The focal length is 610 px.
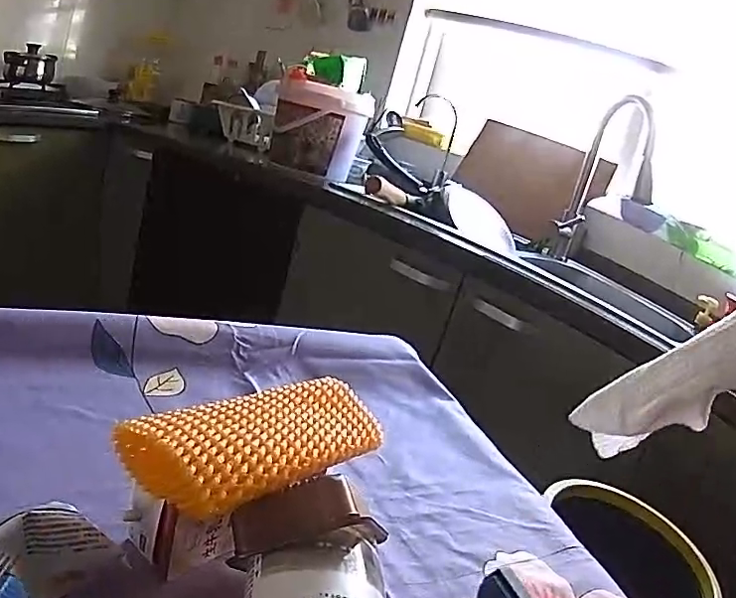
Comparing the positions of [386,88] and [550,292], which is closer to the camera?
[550,292]

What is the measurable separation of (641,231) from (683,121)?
322 mm

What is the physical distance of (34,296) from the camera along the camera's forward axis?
1.744 metres

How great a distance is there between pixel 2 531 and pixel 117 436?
2.77 inches

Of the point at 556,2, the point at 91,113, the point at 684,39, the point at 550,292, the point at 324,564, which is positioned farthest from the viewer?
the point at 91,113

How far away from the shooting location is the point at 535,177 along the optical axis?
1494mm

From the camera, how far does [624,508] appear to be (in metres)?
0.628

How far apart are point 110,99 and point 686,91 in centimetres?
180.4

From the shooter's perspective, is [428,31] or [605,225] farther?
[428,31]

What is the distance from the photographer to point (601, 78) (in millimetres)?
1496

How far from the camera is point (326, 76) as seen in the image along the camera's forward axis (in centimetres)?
135.8

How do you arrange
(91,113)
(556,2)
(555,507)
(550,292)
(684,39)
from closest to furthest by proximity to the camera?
1. (555,507)
2. (550,292)
3. (684,39)
4. (556,2)
5. (91,113)

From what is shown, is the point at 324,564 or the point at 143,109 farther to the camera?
the point at 143,109

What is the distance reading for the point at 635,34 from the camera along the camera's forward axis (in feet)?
4.662

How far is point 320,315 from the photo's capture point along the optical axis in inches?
49.83

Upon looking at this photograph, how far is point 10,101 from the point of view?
159.7 centimetres

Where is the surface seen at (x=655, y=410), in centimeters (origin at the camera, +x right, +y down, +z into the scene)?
(17.1, 5.7, 32.7)

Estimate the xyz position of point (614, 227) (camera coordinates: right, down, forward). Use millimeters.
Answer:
(609, -193, 1421)

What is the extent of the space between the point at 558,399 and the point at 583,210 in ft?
1.963

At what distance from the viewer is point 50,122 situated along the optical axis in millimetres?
1600

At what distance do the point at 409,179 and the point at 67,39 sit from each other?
1543 mm

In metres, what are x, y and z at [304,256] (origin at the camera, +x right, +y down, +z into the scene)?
(-0.132, -0.090, 1.285)

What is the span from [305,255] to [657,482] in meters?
0.810
